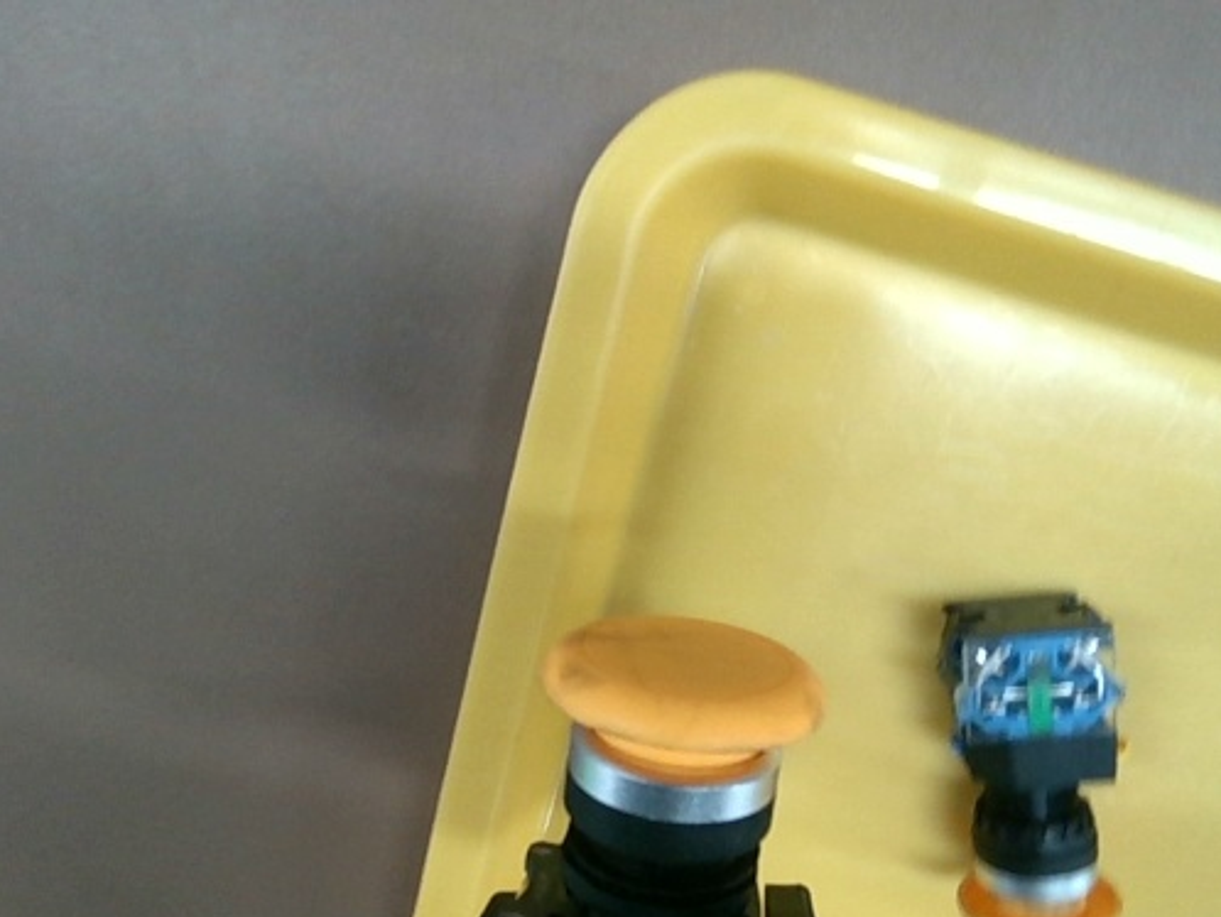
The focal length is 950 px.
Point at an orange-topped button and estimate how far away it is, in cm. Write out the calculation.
Location: (673, 687)
Edge pixels: (542, 674), (822, 707)
Size in pixels = √((822 - 542)² + (707 - 674)²) = 282 px
Actual size ≈ 3.8 cm
Distance from the camera = focal length · actual size / size in pixels = 950 · 3.8 / 282 = 12.8 cm
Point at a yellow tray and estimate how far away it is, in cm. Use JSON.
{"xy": [881, 361], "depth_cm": 21.5}
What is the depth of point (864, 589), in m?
0.232
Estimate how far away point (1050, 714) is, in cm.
21.1
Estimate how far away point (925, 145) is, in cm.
17.6
